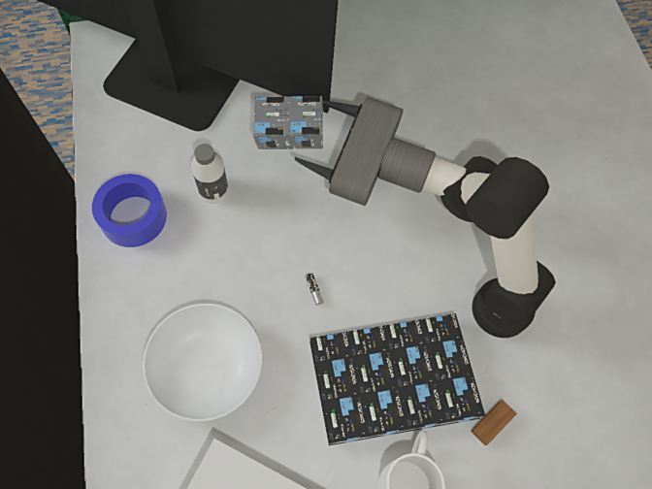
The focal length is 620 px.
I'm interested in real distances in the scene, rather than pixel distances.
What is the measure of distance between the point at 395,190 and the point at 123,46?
58.3 cm

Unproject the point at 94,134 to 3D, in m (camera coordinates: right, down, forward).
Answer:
(-0.407, -0.194, 1.068)

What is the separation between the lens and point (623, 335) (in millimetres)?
963

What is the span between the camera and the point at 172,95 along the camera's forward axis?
109.7 centimetres

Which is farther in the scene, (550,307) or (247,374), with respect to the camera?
(550,307)

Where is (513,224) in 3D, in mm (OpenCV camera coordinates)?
(212, -22, 712)

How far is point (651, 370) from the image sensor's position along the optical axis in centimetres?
94.3

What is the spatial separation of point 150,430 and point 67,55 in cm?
176.1

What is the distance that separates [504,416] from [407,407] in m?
0.140

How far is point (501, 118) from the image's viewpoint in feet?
3.666

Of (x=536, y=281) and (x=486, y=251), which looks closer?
(x=536, y=281)

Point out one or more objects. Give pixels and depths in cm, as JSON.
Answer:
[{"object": "bowl", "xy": [202, 362], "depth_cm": 91.0}, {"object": "bottle", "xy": [210, 175], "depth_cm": 94.4}, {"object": "monitor", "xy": [218, 41], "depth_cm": 96.4}, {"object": "book", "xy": [394, 378], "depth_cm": 88.9}]

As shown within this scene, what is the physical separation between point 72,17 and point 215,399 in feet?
2.568

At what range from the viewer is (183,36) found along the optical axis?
3.253 feet

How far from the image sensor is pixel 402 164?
35.84 inches

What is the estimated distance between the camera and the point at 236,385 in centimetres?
89.3

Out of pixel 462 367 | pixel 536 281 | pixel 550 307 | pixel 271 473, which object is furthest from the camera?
pixel 550 307

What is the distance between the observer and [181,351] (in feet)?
3.001
